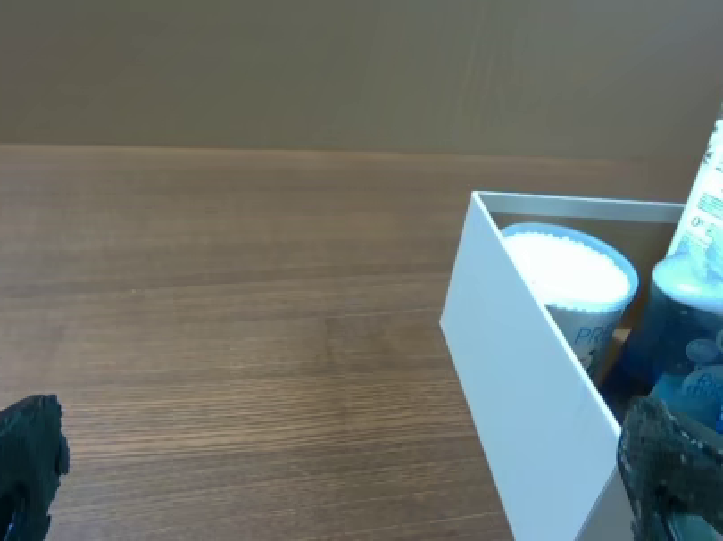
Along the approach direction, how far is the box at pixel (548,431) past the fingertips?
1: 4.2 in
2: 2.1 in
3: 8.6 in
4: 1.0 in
1

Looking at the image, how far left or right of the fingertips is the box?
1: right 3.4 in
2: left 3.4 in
1

